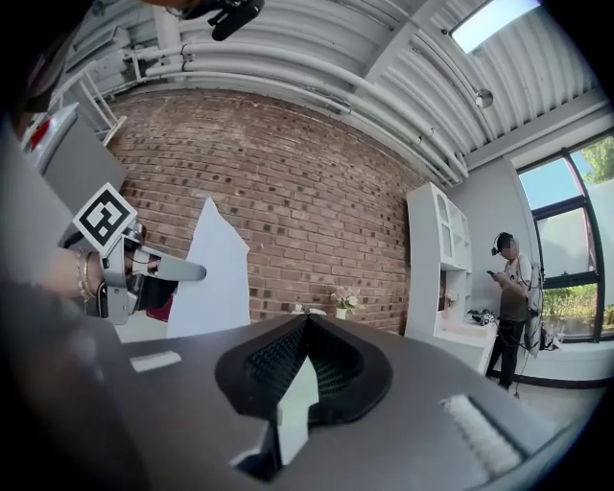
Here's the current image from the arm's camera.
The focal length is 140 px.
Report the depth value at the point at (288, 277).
Approximately 76.8 cm.
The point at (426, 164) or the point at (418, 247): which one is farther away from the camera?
the point at (426, 164)
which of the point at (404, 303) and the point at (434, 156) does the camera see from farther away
The point at (434, 156), by depth.
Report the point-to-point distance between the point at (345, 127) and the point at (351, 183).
68.3 cm
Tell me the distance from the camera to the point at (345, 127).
Looks like 115.0 cm.
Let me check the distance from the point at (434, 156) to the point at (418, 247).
approx 119.4 cm
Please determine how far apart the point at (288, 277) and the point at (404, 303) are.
About 98.0 cm, straight-line.
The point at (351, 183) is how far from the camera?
102.1 cm or so.
